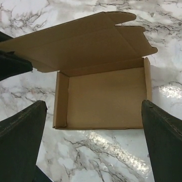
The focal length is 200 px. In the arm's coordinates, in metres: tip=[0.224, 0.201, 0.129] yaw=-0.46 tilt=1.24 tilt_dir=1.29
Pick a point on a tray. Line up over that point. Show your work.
Tray: pixel (104, 98)
Spot straight below the gripper: (137, 120)
Offset right in the picture ≈ -0.044 m
Offset up in the picture ≈ 0.032 m
Picture right, in the arm's axes = (cos(yaw), sin(yaw)) = (cos(-0.46), sin(-0.46)) = (0.896, -0.444)
Picture up, in the arm's axes = (-sin(yaw), cos(yaw)) = (0.444, 0.896)
Move = offset right × picture right + offset up × picture up = -0.044 × (0.896, -0.444) + 0.032 × (0.444, 0.896) = (-0.025, 0.048) m
New position = tip + move = (0.224, 0.201) + (-0.025, 0.048) = (0.199, 0.249) m
Distance to move = √((-0.025)² + 0.048²) = 0.054 m
Lined up to begin with (within 0.02 m)? 0.054 ≥ 0.02, so no
